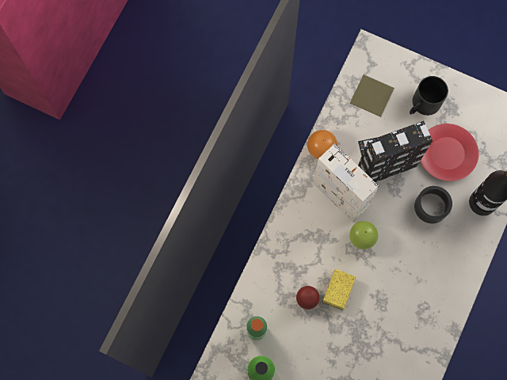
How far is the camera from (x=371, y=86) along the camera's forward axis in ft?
8.264

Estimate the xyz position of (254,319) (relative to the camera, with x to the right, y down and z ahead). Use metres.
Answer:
(0.003, 0.326, 2.221)

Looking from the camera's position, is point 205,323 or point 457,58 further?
point 457,58

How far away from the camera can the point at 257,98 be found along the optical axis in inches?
105.01

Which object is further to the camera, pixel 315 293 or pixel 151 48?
pixel 151 48

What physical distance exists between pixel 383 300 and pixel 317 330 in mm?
197

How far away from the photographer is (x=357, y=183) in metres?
2.210

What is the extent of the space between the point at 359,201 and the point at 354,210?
3.81 inches

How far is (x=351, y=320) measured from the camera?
2.349m

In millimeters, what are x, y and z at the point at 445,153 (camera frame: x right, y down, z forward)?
(536, -101, 2466)

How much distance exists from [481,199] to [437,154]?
0.205m

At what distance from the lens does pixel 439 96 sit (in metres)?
2.511

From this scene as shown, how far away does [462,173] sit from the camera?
244.2cm

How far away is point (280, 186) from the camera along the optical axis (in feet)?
10.985

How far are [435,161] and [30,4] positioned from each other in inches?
52.15

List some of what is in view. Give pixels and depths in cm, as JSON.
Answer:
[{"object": "tile", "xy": [371, 95], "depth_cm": 251.2}]

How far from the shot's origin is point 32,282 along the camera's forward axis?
3.252 metres

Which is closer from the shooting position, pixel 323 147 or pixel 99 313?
pixel 323 147
